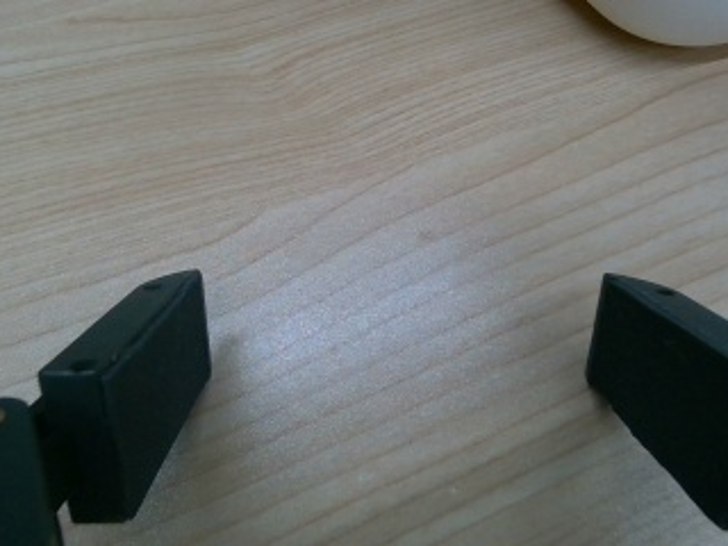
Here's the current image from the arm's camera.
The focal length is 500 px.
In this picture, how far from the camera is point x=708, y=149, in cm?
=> Approximately 13.5 cm.
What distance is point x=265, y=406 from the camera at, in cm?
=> Approximately 10.1 cm.
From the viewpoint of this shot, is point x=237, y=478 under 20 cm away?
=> Yes.
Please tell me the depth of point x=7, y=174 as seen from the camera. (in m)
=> Approximately 0.126 m.
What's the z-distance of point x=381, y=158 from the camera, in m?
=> Approximately 0.131 m.
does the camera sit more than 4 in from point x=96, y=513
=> No.
